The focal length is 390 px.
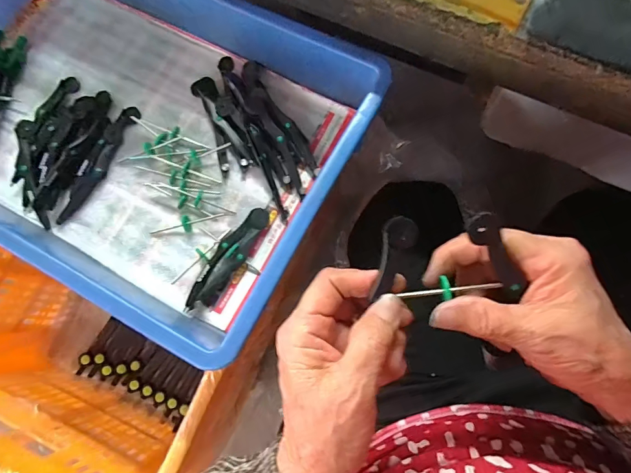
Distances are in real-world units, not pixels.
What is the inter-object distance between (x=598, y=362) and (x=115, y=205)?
15.81 inches

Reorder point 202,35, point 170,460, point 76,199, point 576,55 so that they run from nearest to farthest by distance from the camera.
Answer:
point 576,55
point 170,460
point 76,199
point 202,35

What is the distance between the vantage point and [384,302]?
0.710 feet

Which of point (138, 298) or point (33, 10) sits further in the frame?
point (33, 10)

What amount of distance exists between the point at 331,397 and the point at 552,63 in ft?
0.885

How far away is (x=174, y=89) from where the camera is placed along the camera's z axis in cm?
41.8

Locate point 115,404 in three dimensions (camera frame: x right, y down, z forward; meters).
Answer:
(-0.284, 0.238, 0.548)

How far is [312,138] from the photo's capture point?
399 mm

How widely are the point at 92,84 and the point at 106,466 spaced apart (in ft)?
1.328

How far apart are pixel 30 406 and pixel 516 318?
1.644 feet

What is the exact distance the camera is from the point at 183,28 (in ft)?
1.404

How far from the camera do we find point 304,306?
0.722ft

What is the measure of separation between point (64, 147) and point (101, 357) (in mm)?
341

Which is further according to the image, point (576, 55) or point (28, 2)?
point (28, 2)

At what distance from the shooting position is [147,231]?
0.374 meters

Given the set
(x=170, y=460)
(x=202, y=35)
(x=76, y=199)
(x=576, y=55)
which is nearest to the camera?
(x=576, y=55)

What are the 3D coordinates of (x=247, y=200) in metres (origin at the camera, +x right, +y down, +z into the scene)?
(-0.068, -0.036, 0.382)

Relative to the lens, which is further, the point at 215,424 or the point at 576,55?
the point at 215,424

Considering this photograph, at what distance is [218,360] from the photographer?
27.7 cm

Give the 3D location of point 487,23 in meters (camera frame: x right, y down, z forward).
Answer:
(0.121, -0.150, 0.272)

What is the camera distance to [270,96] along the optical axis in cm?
40.5

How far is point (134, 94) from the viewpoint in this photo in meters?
0.415

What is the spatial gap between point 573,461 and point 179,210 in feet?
1.194
